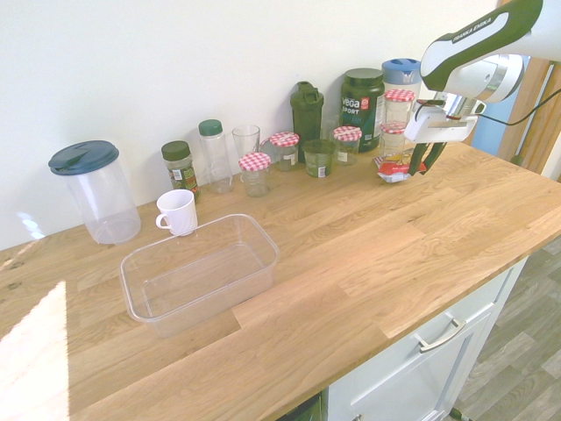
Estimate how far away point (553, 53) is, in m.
0.459
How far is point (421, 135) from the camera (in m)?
0.767
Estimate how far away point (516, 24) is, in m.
0.462
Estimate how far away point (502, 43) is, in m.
0.488
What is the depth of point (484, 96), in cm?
64.3
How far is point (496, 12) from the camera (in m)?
0.500
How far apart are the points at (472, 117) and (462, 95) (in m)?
0.170
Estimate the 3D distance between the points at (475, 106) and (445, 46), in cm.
21.6
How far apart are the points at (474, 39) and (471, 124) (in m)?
0.332
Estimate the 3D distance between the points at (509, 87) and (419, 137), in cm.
18.9
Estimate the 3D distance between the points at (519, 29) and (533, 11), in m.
0.022
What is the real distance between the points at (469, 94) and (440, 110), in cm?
11.2
